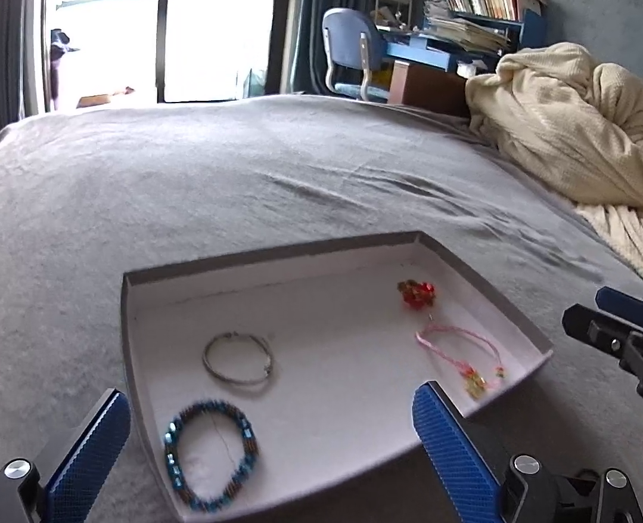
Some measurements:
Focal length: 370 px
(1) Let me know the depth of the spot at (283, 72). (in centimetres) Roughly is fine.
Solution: 233 centimetres
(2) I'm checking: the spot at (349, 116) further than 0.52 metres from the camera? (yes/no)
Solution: yes
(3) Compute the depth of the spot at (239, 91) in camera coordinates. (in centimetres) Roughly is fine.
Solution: 242 centimetres
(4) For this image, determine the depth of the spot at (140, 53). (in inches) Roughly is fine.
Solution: 85 inches
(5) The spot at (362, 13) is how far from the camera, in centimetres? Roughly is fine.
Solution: 120 centimetres
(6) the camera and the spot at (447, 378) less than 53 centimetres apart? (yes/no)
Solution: yes
